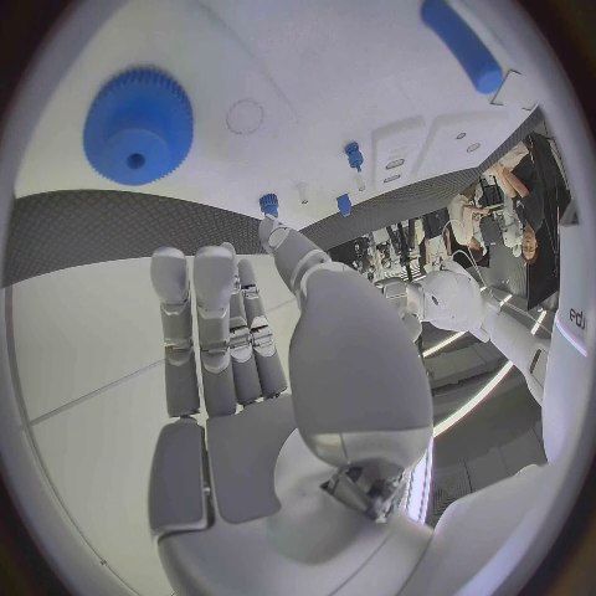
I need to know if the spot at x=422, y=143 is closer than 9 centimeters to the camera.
no
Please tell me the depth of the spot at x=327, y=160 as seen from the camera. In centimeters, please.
about 14.4 centimeters
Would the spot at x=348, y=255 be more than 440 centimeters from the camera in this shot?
no
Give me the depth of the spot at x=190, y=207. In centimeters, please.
about 15.2 centimeters
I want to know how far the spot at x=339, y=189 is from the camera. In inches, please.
about 8.3 inches
